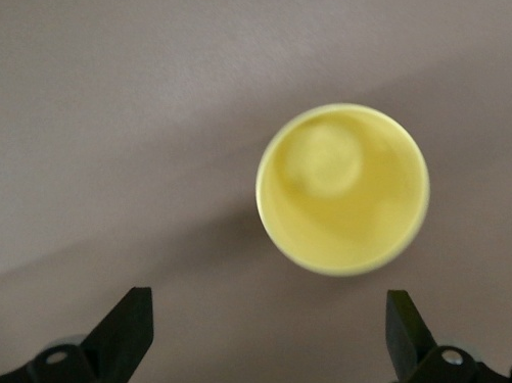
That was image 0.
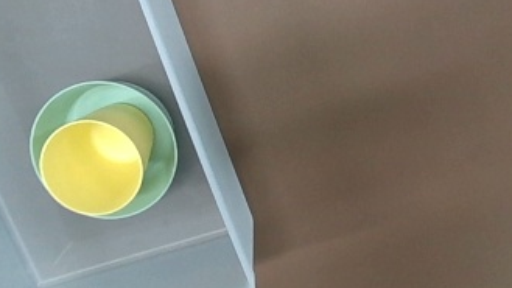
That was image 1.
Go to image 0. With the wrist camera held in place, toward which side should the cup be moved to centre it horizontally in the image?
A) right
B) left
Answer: B
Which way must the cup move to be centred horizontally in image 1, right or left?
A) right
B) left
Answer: A
